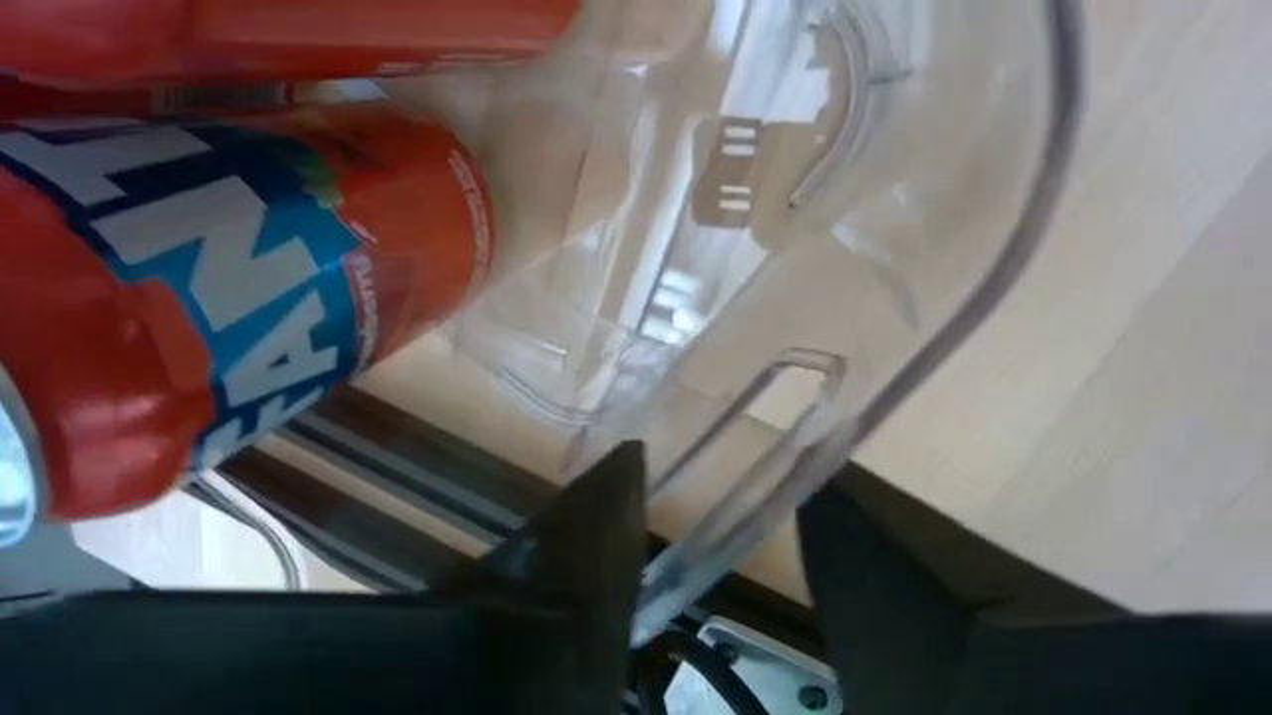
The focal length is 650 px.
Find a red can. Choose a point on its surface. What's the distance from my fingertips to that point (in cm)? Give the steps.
Where the fingertips would meet: pixel (701, 477), depth ~ 11.0 cm
Red can: pixel (235, 251), depth ~ 11.3 cm
Ahead = object depth - fingertip depth = 11.3 - 11.0 = 0.3 cm
Right of the fingertips ~ -8.2 cm
Down from the fingertips ~ -3.9 cm
Straight-line distance = sqrt(ahead**2 + right**2 + down**2) = sqrt(0.3**2 + (-8.2)**2 + (-3.9)**2) = 9.1 cm
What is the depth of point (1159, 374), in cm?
16.1
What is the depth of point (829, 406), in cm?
19.1
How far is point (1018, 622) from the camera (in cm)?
5.2
